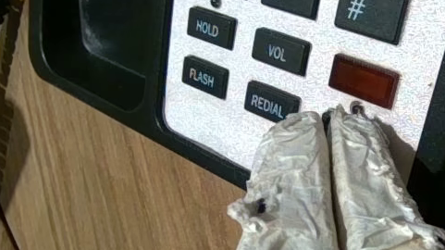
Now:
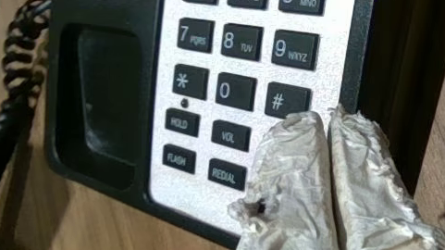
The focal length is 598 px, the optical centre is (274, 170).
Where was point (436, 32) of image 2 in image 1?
out of view
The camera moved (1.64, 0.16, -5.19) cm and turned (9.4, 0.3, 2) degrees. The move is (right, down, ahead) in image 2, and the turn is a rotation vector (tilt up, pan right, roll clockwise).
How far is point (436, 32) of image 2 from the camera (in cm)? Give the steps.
Match in image 1: out of view, so can't triangulate
Depth by eye ≈ 18.2 cm
